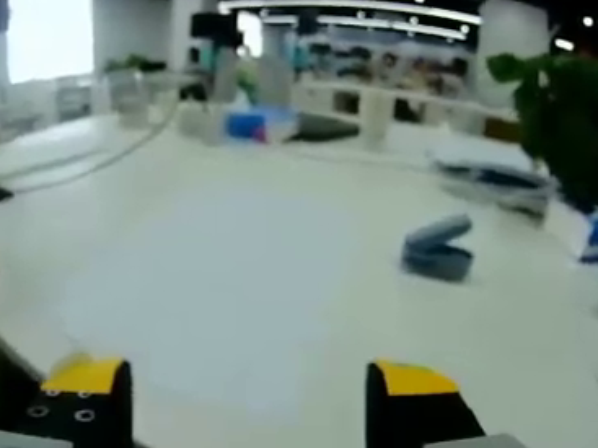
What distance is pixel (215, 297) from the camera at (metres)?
0.254 metres

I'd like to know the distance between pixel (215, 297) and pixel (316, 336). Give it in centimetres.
8.3 centimetres

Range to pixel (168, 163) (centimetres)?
54.2 centimetres

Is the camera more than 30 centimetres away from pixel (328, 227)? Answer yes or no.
Yes

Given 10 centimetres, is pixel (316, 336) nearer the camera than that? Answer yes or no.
No

